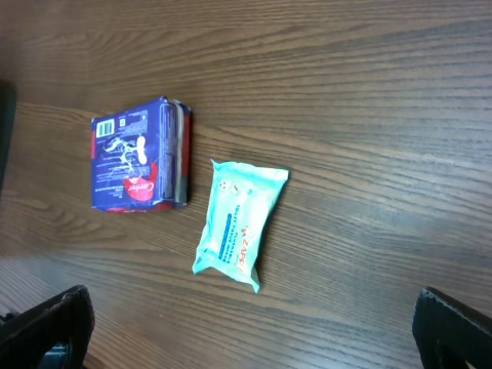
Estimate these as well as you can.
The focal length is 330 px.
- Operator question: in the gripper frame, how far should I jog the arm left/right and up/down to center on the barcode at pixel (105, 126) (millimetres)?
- 182mm left and 35mm down
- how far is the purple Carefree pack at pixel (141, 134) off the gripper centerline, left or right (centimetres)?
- 12.6cm left
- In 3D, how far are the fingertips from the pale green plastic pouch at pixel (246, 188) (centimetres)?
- 25.0cm
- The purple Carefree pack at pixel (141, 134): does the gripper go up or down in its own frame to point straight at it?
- down
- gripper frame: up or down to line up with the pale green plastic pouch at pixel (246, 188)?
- down
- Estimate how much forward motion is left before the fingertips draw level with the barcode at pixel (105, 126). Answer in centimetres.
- 32.7cm
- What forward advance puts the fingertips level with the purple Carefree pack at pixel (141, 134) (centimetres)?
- 29.2cm
